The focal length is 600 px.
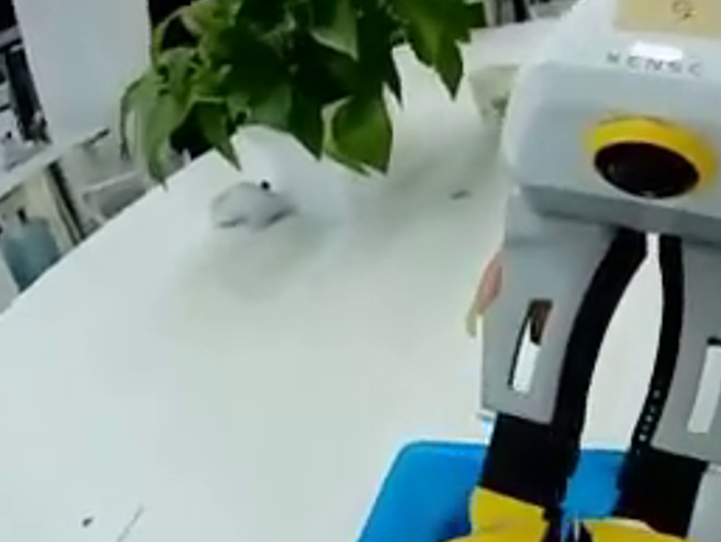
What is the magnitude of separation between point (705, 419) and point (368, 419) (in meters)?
0.26

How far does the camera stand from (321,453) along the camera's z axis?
0.35 metres

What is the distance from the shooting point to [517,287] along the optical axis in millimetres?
165

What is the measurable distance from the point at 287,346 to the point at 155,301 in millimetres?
242

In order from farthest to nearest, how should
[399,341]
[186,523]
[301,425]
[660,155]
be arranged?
[399,341], [301,425], [186,523], [660,155]

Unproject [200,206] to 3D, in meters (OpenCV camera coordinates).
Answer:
(-0.252, -0.094, 0.892)

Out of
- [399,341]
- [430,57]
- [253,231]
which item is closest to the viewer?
[399,341]

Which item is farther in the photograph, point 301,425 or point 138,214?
point 138,214

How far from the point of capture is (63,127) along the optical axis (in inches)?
118.79

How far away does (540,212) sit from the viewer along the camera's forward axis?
0.534 ft

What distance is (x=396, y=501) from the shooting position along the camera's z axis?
0.24 meters

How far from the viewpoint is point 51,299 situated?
2.579ft

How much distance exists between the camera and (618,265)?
0.16 meters

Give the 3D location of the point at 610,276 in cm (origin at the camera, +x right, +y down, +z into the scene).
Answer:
(7.1, 0.2, 15.8)

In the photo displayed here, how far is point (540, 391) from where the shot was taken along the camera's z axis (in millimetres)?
153

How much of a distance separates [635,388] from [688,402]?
19.0 cm

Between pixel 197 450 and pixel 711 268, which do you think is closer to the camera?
pixel 711 268

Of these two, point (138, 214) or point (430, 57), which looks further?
point (138, 214)

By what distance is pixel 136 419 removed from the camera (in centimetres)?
45.5

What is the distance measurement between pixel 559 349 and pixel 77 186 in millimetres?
3337

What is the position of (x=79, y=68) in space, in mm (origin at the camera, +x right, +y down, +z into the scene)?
(-1653, -1051, 2924)

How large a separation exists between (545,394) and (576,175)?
2.38 inches

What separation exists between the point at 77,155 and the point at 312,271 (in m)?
2.80
